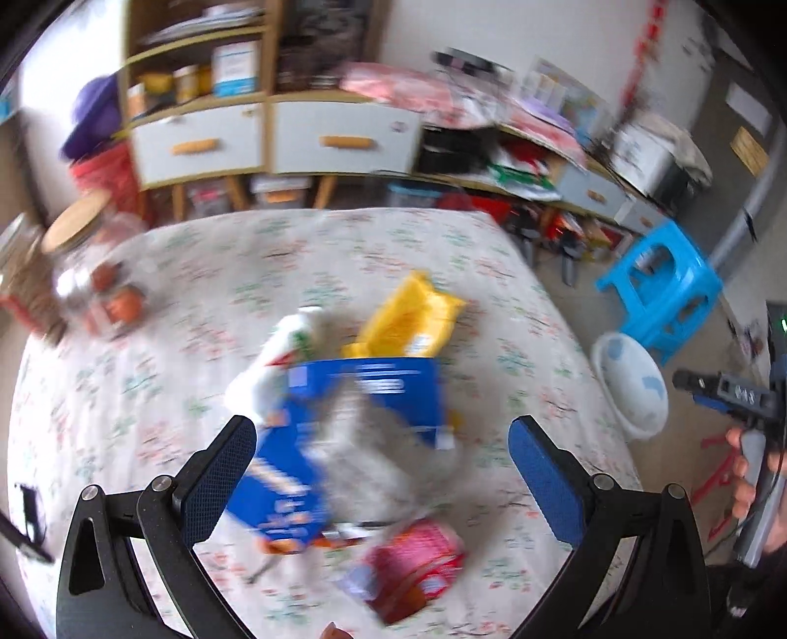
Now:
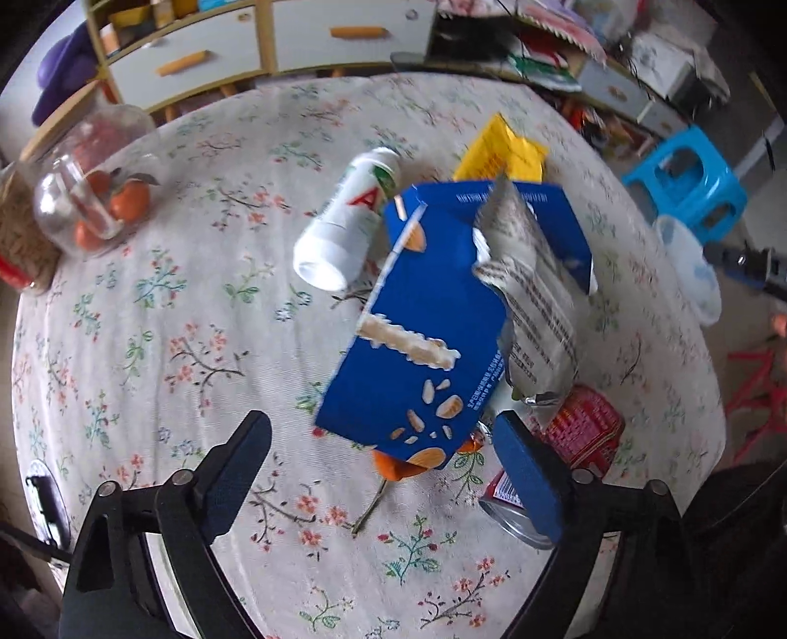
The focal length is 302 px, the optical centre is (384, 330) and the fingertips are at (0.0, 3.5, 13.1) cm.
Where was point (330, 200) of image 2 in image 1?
[258, 357]
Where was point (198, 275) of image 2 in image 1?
[169, 387]
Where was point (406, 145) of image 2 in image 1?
[341, 294]
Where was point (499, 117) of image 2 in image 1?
[417, 275]
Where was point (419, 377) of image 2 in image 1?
[272, 498]
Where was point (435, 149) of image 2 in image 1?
[365, 298]
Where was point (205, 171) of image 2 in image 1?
[185, 293]
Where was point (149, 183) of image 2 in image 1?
[141, 296]
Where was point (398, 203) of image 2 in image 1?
[290, 376]
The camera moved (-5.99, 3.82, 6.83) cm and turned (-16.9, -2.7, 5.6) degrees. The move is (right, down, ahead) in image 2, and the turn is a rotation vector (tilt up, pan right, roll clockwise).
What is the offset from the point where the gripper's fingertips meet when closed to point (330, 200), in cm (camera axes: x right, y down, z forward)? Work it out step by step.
Same point in image 1: (258, 357)
Lens distortion: too large to triangulate
Depth: about 16.0 cm
Right of the camera: about -3.1 cm
Down from the camera: about -7.5 cm
Offset = (right, down, depth) - fingertips = (-3.1, -7.5, 16.0) - (0.0, 3.5, 13.1) = (-3.1, -11.0, 2.9) cm
Would the fingertips close on that exact spot? no
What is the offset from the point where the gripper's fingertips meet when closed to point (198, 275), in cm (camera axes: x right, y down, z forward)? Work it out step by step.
Same point in image 1: (169, 387)
Lens distortion: too large to triangulate
Depth: about 16.9 cm
Right of the camera: about -12.3 cm
Down from the camera: about -3.7 cm
Offset = (right, down, depth) - fingertips = (-12.3, -3.7, 16.9) - (0.0, 3.5, 13.1) = (-12.3, -7.2, 3.8) cm
Would the fingertips close on that exact spot? no
